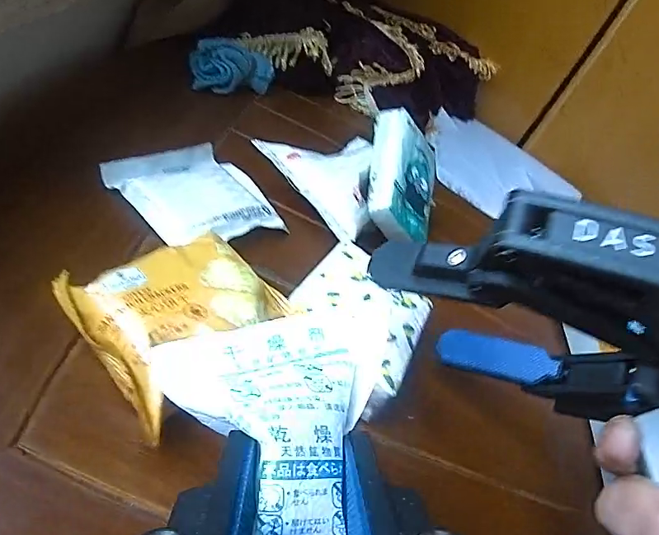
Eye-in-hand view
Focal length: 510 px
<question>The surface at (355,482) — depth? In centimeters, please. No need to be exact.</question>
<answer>Approximately 9 cm.</answer>
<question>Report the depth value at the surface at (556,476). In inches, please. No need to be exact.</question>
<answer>I'd estimate 9 in.</answer>
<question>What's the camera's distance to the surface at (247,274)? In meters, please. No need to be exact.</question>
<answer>The depth is 0.18 m.</answer>
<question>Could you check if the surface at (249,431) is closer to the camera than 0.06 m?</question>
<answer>No.</answer>
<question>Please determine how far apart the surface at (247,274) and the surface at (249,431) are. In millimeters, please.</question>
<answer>80 mm or so.</answer>
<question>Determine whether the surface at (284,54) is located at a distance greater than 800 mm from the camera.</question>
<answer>No.</answer>
